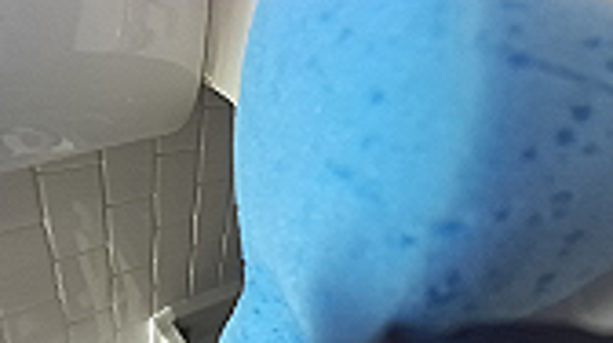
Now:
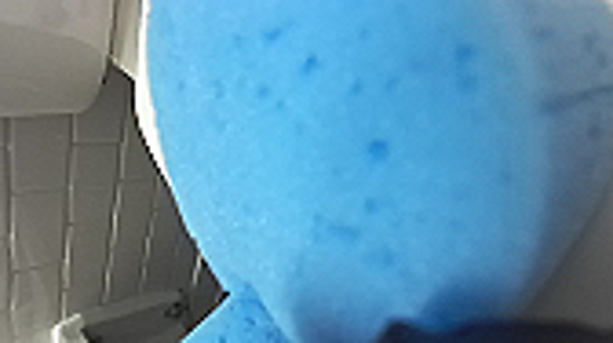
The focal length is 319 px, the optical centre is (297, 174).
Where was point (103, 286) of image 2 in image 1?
[188, 281]
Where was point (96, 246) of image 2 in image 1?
[180, 246]
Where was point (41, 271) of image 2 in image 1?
[134, 274]
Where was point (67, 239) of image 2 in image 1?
[155, 241]
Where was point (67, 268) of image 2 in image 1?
[156, 267]
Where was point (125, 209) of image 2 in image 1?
[205, 210]
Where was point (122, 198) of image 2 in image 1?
[202, 200]
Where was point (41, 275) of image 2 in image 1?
[134, 277]
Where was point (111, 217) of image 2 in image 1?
[191, 218]
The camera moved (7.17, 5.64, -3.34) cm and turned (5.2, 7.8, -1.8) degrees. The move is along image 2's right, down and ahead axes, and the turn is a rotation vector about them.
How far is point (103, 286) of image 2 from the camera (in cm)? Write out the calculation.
Same point in image 1: (188, 281)
Lens distortion: small
Without the rotation = (188, 281) rotated by (-5.2, -7.8, 1.8) degrees = (127, 318)
Disparity in y = 318 - 286 = 32 px
Pixels from centre = 318 - 174 = 144 px
Depth = (focal length * move down - pixels from centre * move ahead) / disparity = (319 * 5.64 - 144 * (-3.34)) / 32 = (1799.16 - (-480.96)) / 32 = 2280.12 / 32 = 71.3 cm
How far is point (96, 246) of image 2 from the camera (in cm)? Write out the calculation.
Same point in image 1: (180, 246)
Lens distortion: small
Without the rotation = (180, 246) rotated by (-5.2, -7.8, 1.8) degrees = (121, 278)
Disparity in y = 278 - 246 = 32 px
Pixels from centre = 278 - 174 = 104 px
Depth = (focal length * move down - pixels from centre * move ahead) / disparity = (319 * 5.64 - 104 * (-3.34)) / 32 = (1799.16 - (-347.36)) / 32 = 2146.52 / 32 = 67.1 cm
